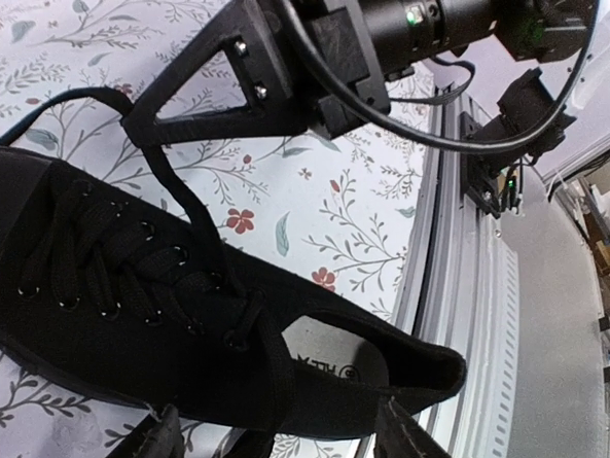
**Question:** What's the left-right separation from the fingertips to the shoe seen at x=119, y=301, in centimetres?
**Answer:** left by 5.7 centimetres

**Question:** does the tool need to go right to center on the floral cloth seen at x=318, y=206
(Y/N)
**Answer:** Y

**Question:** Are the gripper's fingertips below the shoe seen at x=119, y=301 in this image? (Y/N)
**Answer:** Y

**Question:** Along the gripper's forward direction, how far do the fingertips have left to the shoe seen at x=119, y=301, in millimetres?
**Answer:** approximately 33 millimetres

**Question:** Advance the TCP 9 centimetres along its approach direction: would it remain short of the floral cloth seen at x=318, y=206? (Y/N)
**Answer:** Y

